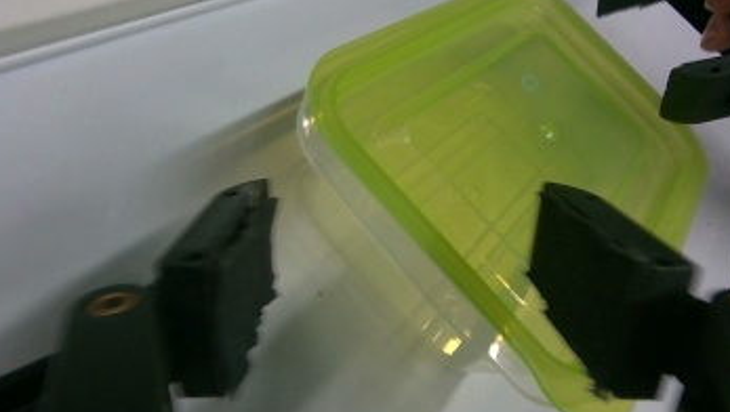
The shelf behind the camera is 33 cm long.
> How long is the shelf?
33 cm
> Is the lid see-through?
Yes, it's translucent
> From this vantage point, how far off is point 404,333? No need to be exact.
I'd estimate 15 cm.
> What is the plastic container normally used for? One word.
Storage
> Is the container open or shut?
Shut, lid on
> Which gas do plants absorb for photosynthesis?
Carbon dioxide
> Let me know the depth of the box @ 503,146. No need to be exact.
Roughly 20 cm.
